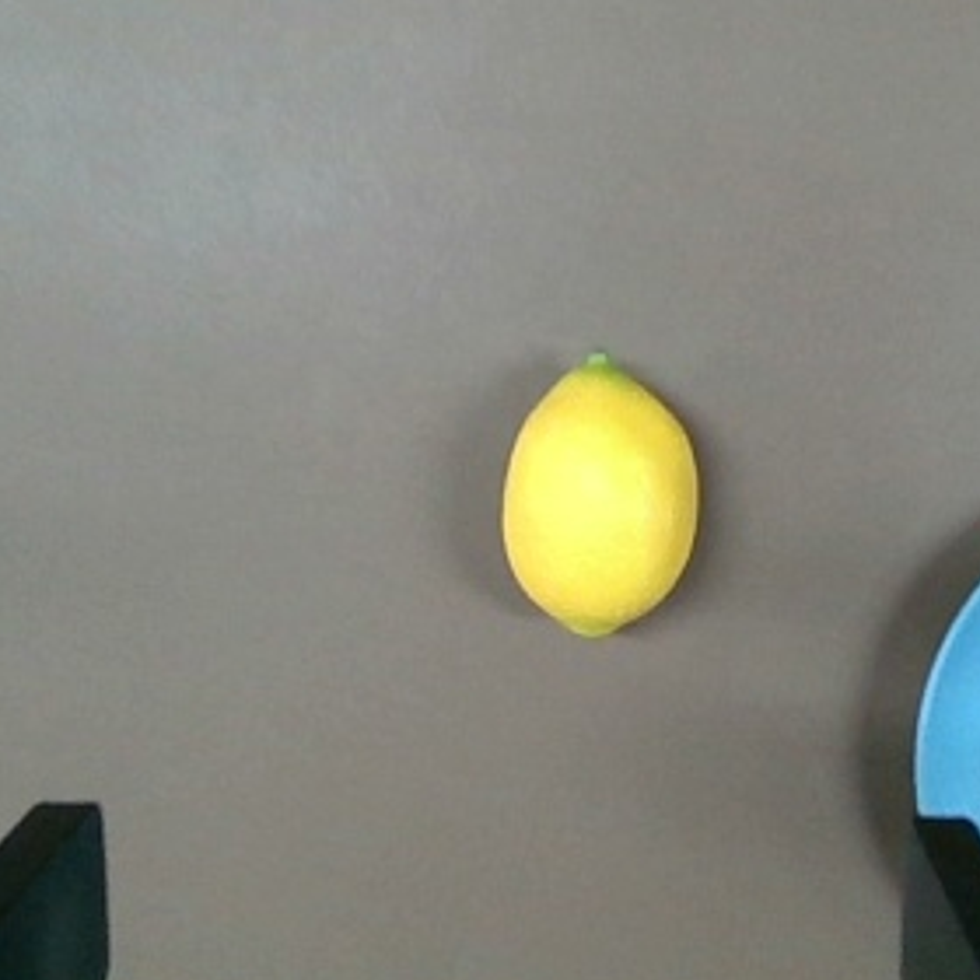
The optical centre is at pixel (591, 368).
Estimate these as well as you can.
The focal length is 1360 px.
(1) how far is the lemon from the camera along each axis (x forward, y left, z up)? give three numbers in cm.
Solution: (42.7, -0.3, -3.6)
